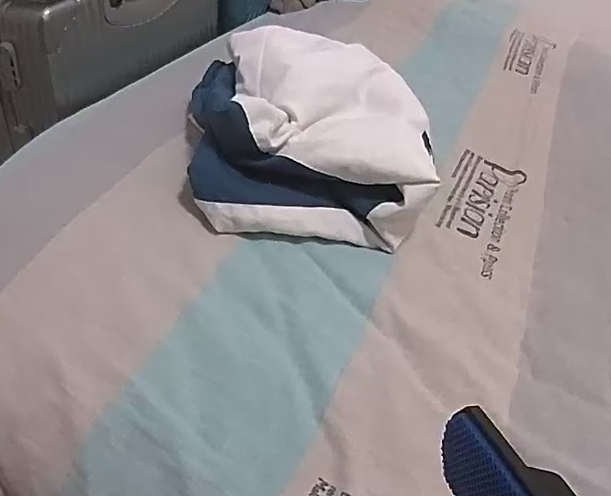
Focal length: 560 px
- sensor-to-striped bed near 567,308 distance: 21.0 in.
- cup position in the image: Not in view.
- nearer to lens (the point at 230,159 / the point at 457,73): The point at 230,159.
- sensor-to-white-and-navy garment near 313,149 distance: 21.2 in.
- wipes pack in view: No.
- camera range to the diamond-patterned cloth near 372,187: No diamond-patterned cloth visible.
